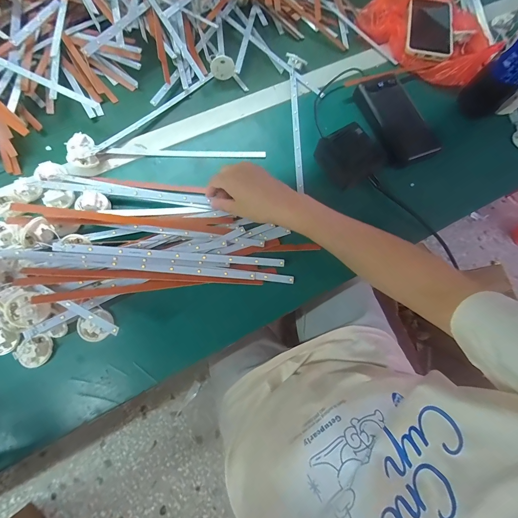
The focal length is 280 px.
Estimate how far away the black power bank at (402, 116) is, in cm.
42.9
